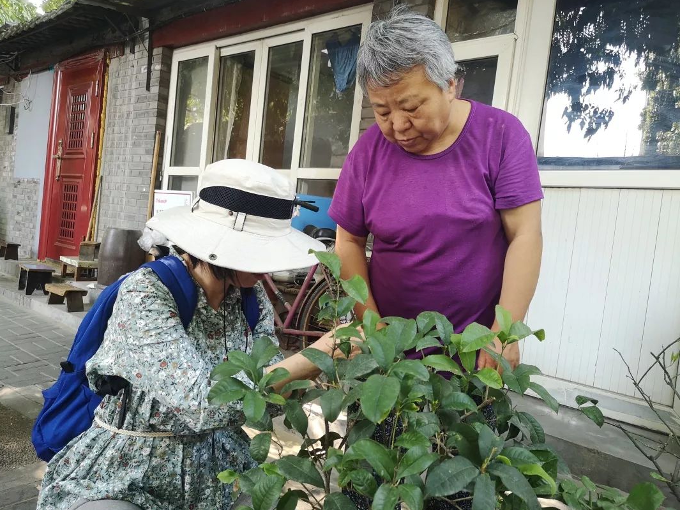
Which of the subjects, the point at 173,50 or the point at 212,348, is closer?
the point at 212,348

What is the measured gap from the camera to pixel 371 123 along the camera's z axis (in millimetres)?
4110

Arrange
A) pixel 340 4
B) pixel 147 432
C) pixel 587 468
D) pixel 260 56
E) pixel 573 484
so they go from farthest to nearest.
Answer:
pixel 260 56 → pixel 340 4 → pixel 587 468 → pixel 147 432 → pixel 573 484

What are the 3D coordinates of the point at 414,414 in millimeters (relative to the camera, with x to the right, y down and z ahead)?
(112, 239, 767)

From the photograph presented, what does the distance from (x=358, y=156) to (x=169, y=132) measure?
5.20 metres

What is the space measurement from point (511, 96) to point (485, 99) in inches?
9.4

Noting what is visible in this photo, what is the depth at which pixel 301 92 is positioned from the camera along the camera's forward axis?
16.5 feet

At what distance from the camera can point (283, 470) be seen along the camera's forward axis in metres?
0.81

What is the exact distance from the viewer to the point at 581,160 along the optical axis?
10.4ft

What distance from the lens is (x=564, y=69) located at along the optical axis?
322 cm

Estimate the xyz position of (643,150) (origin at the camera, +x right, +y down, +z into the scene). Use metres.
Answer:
(1.75, -0.60, 2.96)

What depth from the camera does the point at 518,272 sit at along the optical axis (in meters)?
1.54

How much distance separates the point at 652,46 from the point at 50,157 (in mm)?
8408

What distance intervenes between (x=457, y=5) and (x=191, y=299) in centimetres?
330

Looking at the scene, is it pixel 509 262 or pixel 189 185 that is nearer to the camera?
pixel 509 262

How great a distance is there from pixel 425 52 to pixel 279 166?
4.05 metres

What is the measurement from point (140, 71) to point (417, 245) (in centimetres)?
618

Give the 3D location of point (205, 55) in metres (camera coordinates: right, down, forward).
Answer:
(-1.57, -2.33, 5.99)

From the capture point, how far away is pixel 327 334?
3.91ft

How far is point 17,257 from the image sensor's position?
853 cm

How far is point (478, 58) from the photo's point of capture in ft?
11.7

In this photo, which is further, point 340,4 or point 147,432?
point 340,4

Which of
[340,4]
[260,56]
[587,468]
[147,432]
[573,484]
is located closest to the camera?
[573,484]
